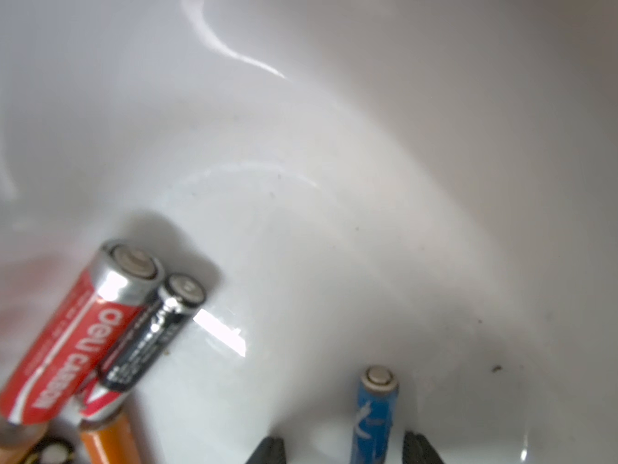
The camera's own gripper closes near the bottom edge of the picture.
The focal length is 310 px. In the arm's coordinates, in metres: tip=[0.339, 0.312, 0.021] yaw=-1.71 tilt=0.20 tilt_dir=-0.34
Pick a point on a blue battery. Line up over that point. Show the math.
Blue battery: at (370, 440)
Where the gripper would land: (346, 451)
Gap right in the picture ~ 0.007 m
Gap up in the picture ~ 0.011 m
Picture right, in the arm's axes = (cos(yaw), sin(yaw)) = (cos(-1.71), sin(-1.71)) = (-0.139, -0.990)
Picture up, in the arm's axes = (-sin(yaw), cos(yaw)) = (0.990, -0.139)
Move = gap right * picture right + gap up * picture up = 0.007 * (-0.139, -0.990) + 0.011 * (0.990, -0.139) = (0.010, -0.008) m
Target = tip + move = (0.339, 0.312) + (0.010, -0.008) = (0.349, 0.304) m
Length of the move = sqrt(0.010**2 + (-0.008)**2) = 0.013 m
Lined up already (within 0.02 m)? 0.013 < 0.02, so yes
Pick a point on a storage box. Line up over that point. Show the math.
Storage box: at (483, 215)
Where the gripper would land: (346, 451)
Gap right in the picture ~ 0.035 m
Gap up in the picture ~ 0.068 m
Picture right, in the arm's axes = (cos(yaw), sin(yaw)) = (cos(-1.71), sin(-1.71)) = (-0.139, -0.990)
Picture up, in the arm's axes = (-sin(yaw), cos(yaw)) = (0.990, -0.139)
Move = gap right * picture right + gap up * picture up = 0.035 * (-0.139, -0.990) + 0.068 * (0.990, -0.139) = (0.062, -0.044) m
Target = tip + move = (0.339, 0.312) + (0.062, -0.044) = (0.401, 0.268) m
Length of the move = sqrt(0.062**2 + (-0.044)**2) = 0.076 m
Lined up already (within 0.02 m)? 0.076 >= 0.02, so no
